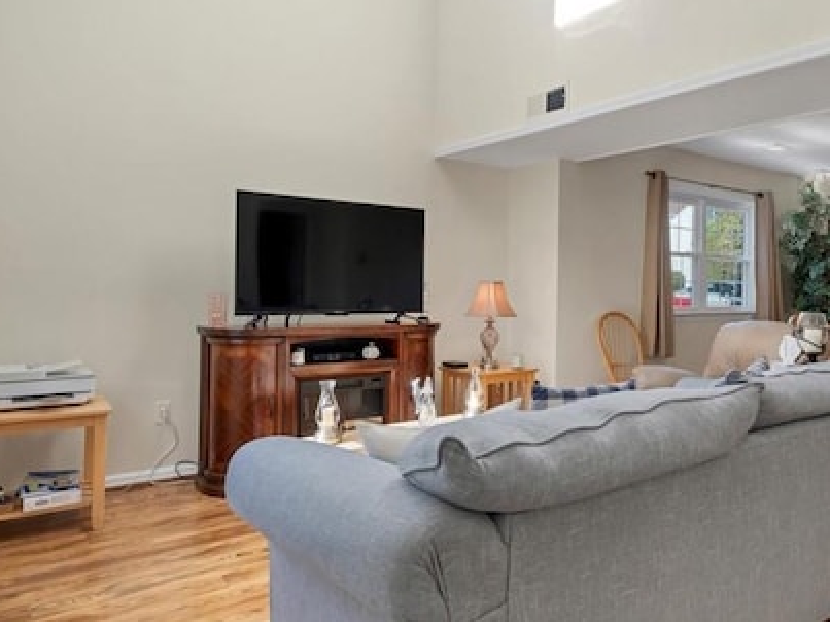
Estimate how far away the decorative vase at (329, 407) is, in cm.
265.6
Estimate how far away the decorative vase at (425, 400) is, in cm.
296.4
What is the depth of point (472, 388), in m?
3.15
